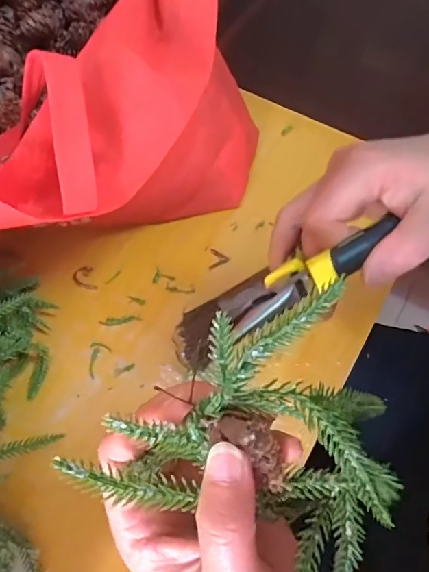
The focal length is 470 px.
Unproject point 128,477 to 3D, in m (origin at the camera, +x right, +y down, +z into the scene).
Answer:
(-0.031, 0.068, 0.166)

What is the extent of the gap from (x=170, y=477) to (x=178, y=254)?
0.910ft

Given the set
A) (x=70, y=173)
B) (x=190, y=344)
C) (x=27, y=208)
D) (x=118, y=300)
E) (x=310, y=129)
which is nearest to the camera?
(x=70, y=173)

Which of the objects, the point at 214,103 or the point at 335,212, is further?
the point at 214,103

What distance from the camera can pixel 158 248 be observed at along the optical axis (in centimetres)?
42.9

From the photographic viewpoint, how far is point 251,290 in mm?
389

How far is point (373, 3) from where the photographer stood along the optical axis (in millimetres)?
627

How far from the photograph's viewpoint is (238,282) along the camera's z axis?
41.8cm

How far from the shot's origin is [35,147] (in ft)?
1.01

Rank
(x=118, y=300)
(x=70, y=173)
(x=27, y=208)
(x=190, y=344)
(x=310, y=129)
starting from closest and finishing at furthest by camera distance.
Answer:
1. (x=70, y=173)
2. (x=27, y=208)
3. (x=190, y=344)
4. (x=118, y=300)
5. (x=310, y=129)

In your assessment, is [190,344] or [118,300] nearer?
[190,344]

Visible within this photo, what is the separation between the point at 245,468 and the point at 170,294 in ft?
0.88

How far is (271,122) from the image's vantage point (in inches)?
19.45

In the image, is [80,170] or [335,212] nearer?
[335,212]

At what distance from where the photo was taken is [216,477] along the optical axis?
157mm

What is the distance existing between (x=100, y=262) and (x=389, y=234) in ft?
0.90

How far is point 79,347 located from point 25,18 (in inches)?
11.77

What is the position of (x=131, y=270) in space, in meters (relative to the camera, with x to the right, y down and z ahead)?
(-0.075, -0.013, 0.423)

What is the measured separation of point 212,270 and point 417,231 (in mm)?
223

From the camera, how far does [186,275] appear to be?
42.3cm

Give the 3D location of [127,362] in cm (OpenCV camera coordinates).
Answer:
(-7.2, 6.4, 38.8)

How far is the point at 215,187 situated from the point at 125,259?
105mm

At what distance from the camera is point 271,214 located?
0.45 m
